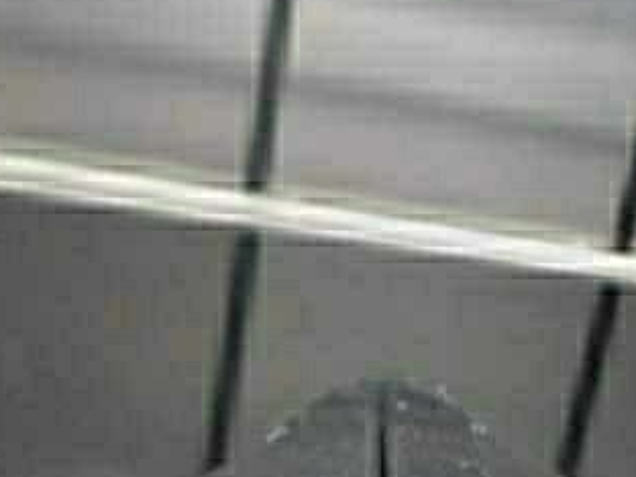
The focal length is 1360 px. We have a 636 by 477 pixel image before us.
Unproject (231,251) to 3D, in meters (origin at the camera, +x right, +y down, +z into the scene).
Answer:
(-0.095, 0.015, 1.508)

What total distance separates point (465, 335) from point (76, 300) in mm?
437

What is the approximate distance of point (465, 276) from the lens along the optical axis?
4.960ft

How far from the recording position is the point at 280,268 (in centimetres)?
151.2

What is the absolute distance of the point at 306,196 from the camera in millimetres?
1490

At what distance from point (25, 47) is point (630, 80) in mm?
637

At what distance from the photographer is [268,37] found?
1.448 meters

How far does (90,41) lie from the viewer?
4.760ft

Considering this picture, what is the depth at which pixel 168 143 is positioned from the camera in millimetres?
1479

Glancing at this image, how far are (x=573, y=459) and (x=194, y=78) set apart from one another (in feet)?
2.023

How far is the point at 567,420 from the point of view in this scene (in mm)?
1556

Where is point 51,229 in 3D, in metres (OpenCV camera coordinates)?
(-0.289, -0.009, 1.503)

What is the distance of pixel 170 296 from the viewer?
1.522 meters

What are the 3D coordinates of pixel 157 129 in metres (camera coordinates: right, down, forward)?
(-0.170, -0.115, 1.475)

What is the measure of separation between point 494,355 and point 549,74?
322 millimetres

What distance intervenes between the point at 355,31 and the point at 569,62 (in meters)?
0.229

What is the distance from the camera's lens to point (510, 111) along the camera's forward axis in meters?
1.465

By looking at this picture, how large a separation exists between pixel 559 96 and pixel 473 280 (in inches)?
8.74
